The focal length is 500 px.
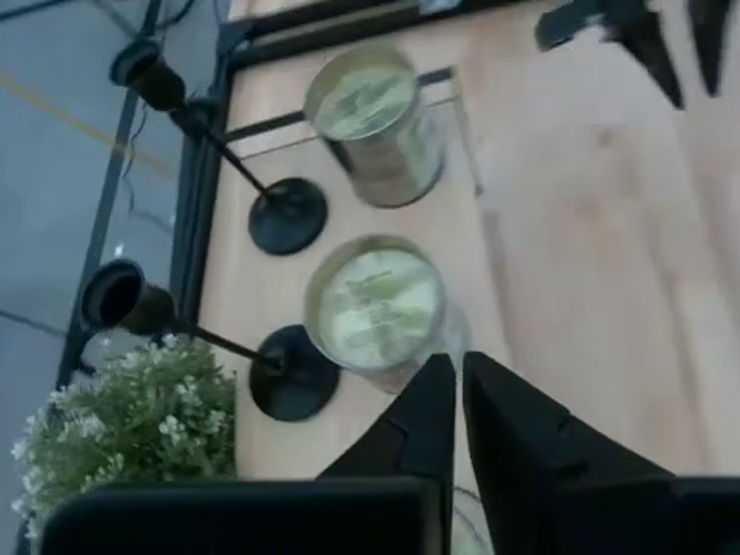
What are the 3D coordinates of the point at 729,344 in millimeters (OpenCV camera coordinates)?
(306, 57, 399)

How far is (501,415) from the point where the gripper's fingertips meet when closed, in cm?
3.5

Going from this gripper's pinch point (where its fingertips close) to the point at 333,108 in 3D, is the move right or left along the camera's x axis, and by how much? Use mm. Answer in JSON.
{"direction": "left", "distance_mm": 42}

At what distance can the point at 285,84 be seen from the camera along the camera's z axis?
0.678 meters

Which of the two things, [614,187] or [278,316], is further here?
[614,187]

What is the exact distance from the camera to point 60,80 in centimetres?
238.4

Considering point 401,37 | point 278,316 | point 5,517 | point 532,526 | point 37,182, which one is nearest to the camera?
point 532,526

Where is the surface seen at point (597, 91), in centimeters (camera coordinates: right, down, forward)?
(25.0, -20.4, 53.0)

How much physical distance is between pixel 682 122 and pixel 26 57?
2.998 m

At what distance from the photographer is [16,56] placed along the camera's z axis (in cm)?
257.2

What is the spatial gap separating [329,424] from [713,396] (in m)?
0.315

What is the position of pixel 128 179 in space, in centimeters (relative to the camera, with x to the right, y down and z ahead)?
(-87.7, -35.7, 188.2)

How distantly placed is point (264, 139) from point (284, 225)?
113 mm

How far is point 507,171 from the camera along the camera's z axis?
530 millimetres

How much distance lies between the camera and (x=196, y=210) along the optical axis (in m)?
0.608

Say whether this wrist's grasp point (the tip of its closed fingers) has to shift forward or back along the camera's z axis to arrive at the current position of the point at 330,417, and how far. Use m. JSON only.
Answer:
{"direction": "forward", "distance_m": 0.234}

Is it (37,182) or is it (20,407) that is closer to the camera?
(20,407)

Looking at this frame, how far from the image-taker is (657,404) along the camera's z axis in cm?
40.3

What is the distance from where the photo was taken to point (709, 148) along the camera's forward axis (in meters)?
0.466

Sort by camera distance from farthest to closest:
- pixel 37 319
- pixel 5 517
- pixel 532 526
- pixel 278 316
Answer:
pixel 37 319 → pixel 5 517 → pixel 278 316 → pixel 532 526

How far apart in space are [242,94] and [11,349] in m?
1.650

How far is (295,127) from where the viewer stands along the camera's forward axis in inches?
18.26

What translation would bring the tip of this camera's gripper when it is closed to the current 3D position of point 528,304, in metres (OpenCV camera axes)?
(0.134, 0.006, 0.362)

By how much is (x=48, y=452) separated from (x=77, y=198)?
201.8 cm

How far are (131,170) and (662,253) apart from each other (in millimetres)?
1889

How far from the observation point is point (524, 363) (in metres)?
0.452

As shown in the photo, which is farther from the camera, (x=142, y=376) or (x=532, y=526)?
(x=142, y=376)
